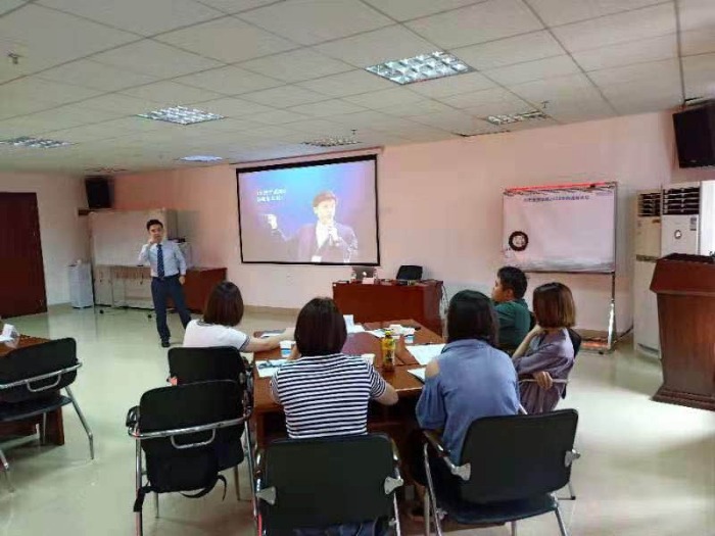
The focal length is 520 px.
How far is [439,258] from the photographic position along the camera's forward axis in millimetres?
7297

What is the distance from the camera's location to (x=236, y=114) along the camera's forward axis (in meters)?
5.07

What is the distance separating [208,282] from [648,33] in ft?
24.4

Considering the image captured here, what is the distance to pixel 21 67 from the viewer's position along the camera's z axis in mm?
3436

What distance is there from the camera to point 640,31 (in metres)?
3.13

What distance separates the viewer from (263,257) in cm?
891

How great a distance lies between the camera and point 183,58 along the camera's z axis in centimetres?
335

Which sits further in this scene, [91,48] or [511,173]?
[511,173]

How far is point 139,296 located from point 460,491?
9.28m

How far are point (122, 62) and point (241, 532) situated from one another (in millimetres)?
2895

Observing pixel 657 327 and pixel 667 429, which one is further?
pixel 657 327

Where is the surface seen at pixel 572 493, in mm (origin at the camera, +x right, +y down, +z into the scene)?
(1130, 1186, 2758)

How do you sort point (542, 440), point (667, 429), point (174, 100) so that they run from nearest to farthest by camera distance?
point (542, 440) → point (667, 429) → point (174, 100)

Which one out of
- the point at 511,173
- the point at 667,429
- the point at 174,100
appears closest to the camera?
the point at 667,429

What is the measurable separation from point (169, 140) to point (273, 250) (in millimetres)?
2825

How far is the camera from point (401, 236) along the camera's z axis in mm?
7559

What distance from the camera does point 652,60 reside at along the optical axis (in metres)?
3.72

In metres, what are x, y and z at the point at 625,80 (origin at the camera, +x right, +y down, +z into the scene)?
(2.17, -1.52, 4.25)

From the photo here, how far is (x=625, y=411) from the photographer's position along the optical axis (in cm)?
395

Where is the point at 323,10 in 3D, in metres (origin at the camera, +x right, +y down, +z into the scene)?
(-0.18, -1.32, 2.69)

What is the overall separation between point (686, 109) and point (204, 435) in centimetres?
555

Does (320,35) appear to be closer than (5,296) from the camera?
Yes

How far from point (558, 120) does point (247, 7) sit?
4392 mm
